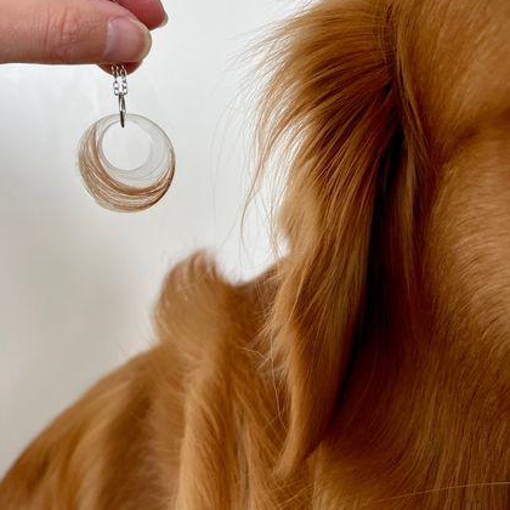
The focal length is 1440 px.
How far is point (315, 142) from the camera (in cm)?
36.8
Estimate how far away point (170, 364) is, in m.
0.43
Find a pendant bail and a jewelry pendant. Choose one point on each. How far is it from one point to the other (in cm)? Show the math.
Pendant bail: at (122, 108), depth ≈ 37.3 cm
Jewelry pendant: at (120, 179), depth ≈ 37.3 cm
Difference in the image plane ≈ 1.8 cm
Depth difference = 37.3 - 37.3 = 0.0 cm
Total distance = √(difference in the image plane² + depth difference²) = √(1.8² + 0.0²) = 1.8 cm
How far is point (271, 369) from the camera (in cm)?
38.5
